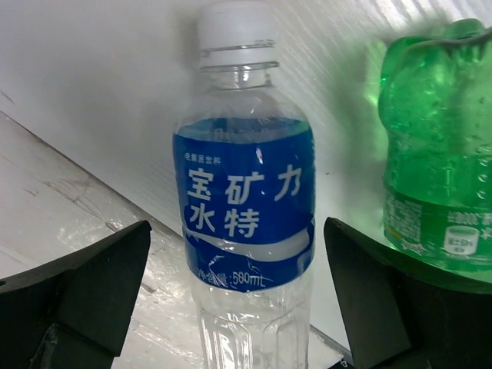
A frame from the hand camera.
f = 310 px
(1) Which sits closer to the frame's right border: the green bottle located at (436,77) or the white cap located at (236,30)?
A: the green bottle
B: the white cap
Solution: A: the green bottle
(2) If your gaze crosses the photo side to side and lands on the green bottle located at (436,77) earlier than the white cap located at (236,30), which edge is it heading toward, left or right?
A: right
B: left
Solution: B: left
